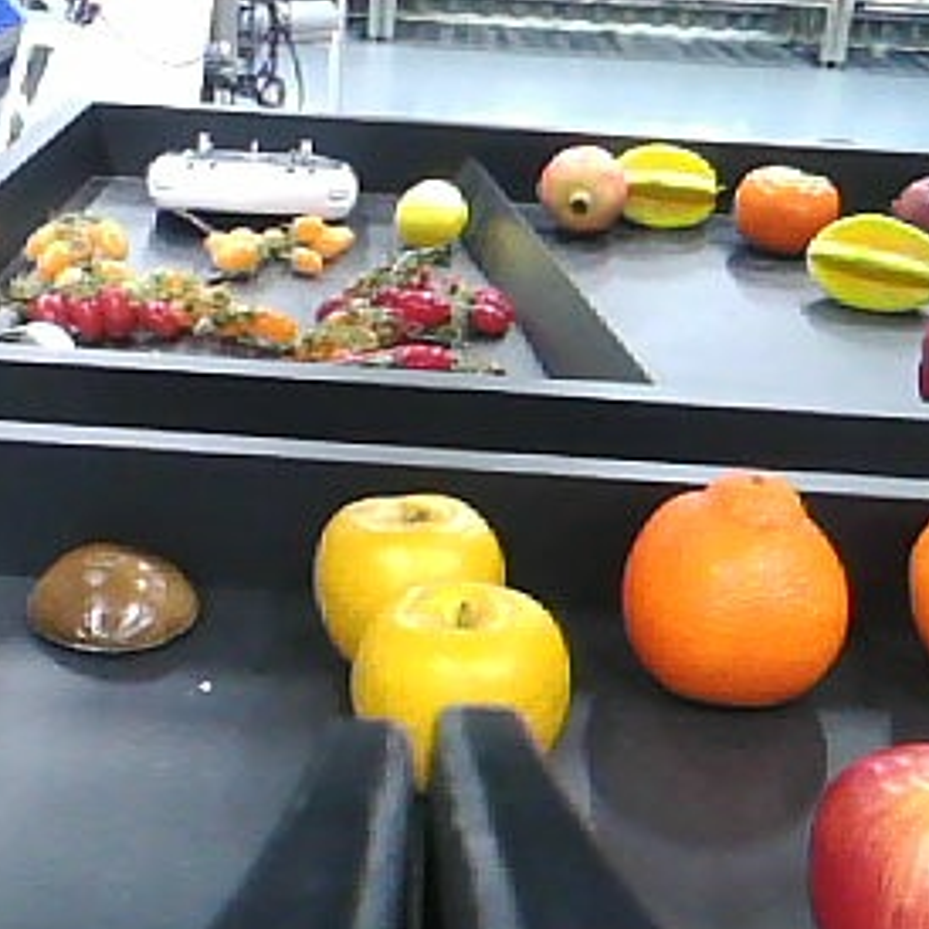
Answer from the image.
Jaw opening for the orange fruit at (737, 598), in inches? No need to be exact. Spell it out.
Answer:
Four inches.
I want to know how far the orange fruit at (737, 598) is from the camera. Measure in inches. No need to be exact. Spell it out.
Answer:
Twenty-seven inches.
